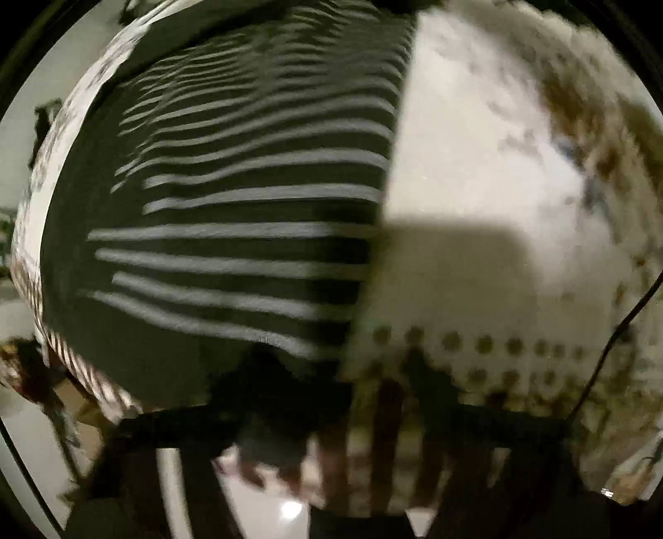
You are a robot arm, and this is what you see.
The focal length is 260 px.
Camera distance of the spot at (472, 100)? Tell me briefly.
143 millimetres, roughly.
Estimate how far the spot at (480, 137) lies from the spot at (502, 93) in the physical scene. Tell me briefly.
About 92 millimetres, straight-line.
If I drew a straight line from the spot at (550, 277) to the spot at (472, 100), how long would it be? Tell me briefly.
Best guess: 151 millimetres.
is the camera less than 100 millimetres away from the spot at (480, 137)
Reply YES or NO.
NO
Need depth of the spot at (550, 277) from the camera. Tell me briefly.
It's about 99 millimetres away.
